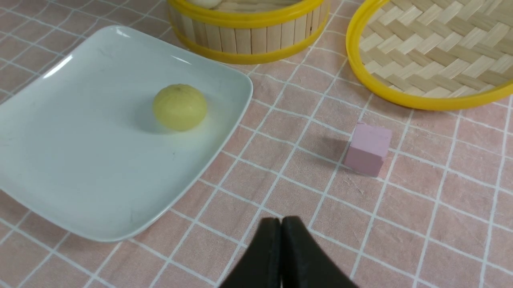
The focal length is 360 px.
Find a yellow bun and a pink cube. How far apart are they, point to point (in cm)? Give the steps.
Yellow bun: pixel (178, 101), depth ≈ 36.3 cm
Pink cube: pixel (366, 156), depth ≈ 34.1 cm
Difference across the image ≈ 18.9 cm
Depth difference = 36.3 − 34.1 = 2.2 cm
Total distance = √(difference across the image² + depth difference²) = √(18.9² + 2.2²) = 19.0 cm
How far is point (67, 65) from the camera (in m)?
0.449
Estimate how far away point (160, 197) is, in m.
0.348
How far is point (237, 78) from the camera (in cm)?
41.5
